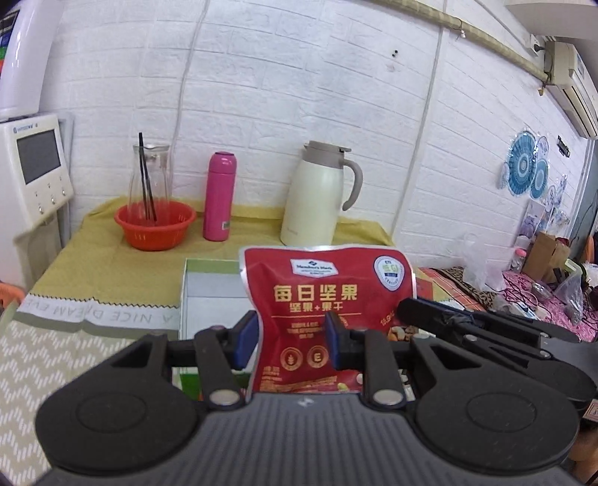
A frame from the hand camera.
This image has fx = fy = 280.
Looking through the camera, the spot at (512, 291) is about 910 mm away.
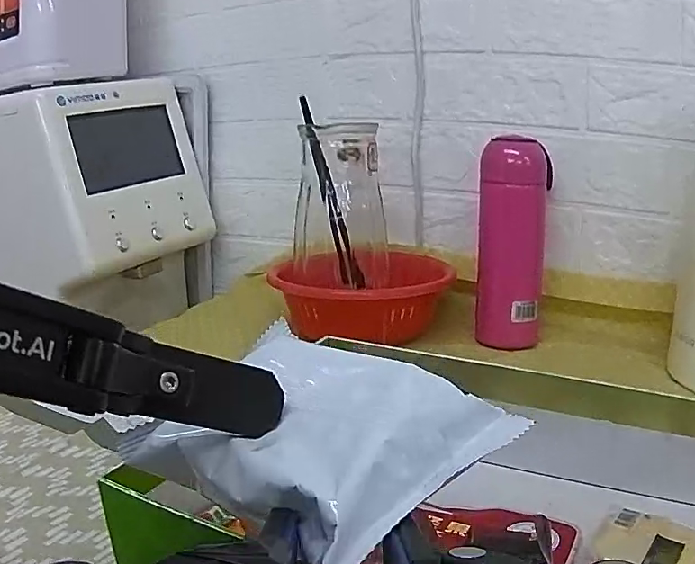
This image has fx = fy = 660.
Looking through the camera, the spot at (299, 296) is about 613 mm away.
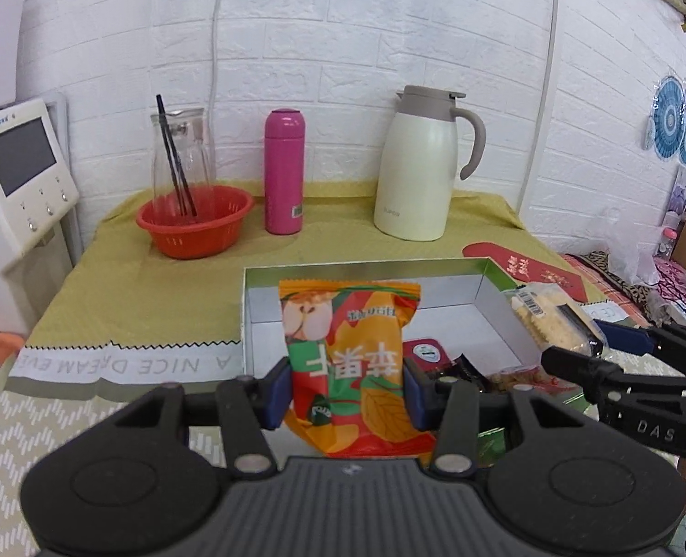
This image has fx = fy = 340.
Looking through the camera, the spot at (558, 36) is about 495 mm away.
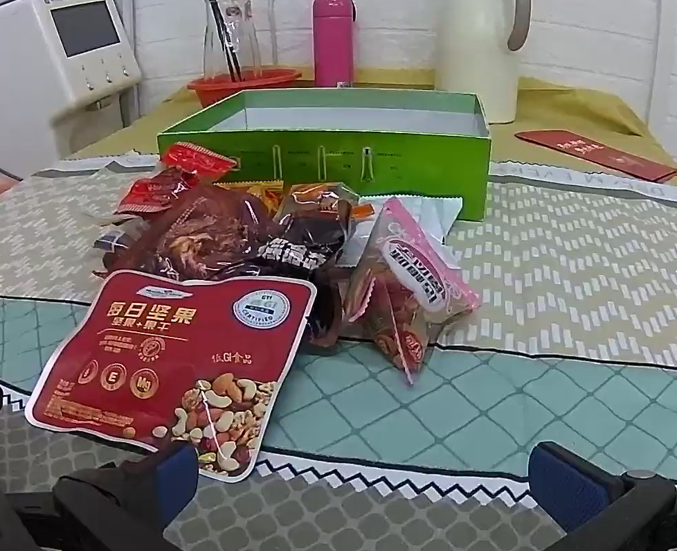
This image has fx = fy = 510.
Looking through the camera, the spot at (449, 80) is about 736 mm away.
